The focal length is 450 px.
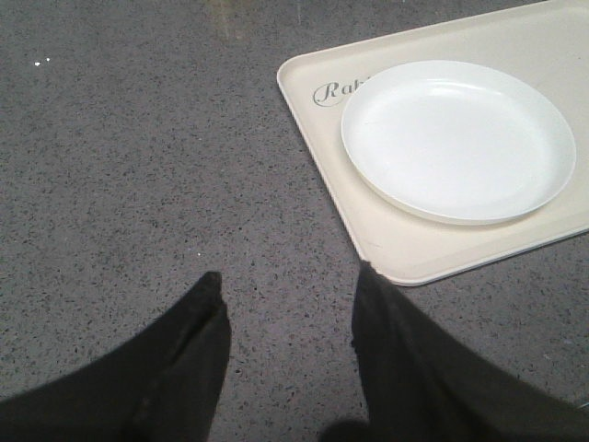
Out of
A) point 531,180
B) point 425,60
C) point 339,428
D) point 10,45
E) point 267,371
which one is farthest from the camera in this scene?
point 10,45

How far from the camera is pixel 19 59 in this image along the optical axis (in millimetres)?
493

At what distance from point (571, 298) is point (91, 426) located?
1.050ft

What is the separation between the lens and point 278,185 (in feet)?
1.211

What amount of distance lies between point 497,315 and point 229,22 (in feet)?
1.367

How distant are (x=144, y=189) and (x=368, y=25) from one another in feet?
1.020

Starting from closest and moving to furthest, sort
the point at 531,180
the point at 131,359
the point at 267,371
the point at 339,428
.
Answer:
the point at 131,359 < the point at 339,428 < the point at 267,371 < the point at 531,180

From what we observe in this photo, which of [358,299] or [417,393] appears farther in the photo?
[358,299]

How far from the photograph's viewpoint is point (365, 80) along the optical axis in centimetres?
44.6

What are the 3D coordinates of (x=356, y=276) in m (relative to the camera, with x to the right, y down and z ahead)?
(0.043, 0.053, 0.314)

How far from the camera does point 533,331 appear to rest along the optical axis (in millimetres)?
287

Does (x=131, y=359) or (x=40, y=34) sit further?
(x=40, y=34)

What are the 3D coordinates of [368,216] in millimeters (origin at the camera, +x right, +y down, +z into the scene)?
(56, 13, 346)

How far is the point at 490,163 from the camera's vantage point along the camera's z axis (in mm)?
371

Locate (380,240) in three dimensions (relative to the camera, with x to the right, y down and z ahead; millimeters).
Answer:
(63, 30, 332)

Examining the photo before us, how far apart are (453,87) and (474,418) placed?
0.411 m

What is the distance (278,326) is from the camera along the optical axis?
0.967ft

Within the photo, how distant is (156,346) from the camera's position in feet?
0.262

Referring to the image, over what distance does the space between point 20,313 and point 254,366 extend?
165 millimetres

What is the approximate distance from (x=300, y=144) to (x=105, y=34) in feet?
0.937

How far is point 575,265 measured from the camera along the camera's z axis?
1.030 ft

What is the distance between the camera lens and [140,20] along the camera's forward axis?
0.532 meters
